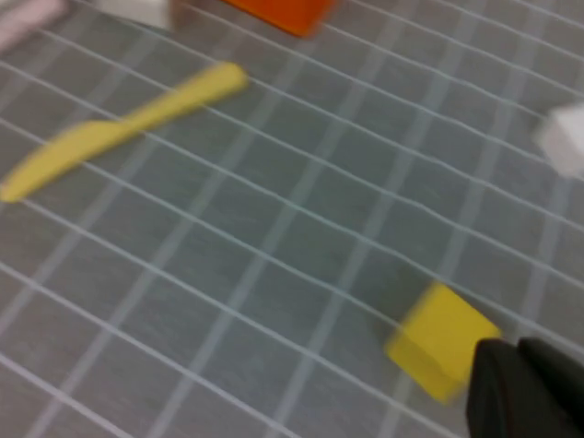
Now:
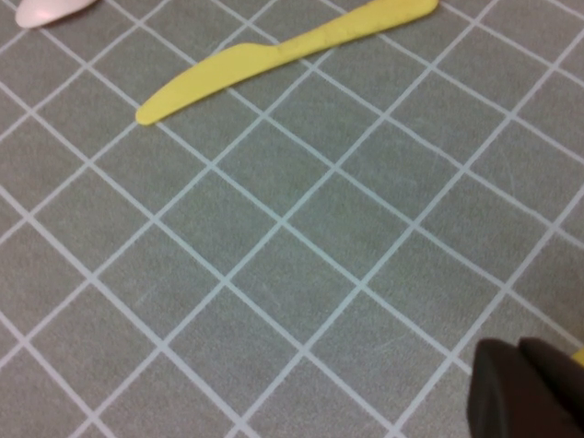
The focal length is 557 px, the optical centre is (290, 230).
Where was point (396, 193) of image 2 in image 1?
[247, 232]
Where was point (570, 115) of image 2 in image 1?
[365, 157]
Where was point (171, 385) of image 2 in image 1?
[75, 433]
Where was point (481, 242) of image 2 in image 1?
[318, 260]
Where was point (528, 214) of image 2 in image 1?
[348, 234]
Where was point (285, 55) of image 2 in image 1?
[129, 130]
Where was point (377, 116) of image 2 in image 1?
[220, 173]
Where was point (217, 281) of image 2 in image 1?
[104, 330]
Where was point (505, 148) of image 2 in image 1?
[323, 187]
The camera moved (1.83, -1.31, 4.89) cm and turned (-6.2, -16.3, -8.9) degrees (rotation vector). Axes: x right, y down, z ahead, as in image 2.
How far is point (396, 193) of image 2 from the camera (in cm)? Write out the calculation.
Same point in image 1: (247, 232)
Lens distortion: small
Corrected for the turn = (247, 232) rotated by (6.2, 16.3, 8.9) degrees = (412, 177)
Parallax in x = 412 - 396 = 16 px
Pixels from centre = 412 - 290 = 122 px
Depth = (focal length * move right - pixels from centre * move ahead) / parallax = (557 * 1.83 - 122 * 4.89) / 16 = (1019.31 - 596.58) / 16 = 422.73 / 16 = 26.4 cm
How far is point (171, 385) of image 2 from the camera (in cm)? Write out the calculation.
Same point in image 1: (75, 433)
Lens distortion: small
Corrected for the turn = (75, 433) rotated by (6.2, 16.3, 8.9) degrees = (225, 335)
Parallax in x = 225 - 171 = 54 px
Pixels from centre = 225 - 290 = -65 px
Depth = (focal length * move right - pixels from centre * move ahead) / parallax = (557 * 1.83 - (-65) * 4.89) / 54 = (1019.31 - (-317.85)) / 54 = 1337.16 / 54 = 24.8 cm
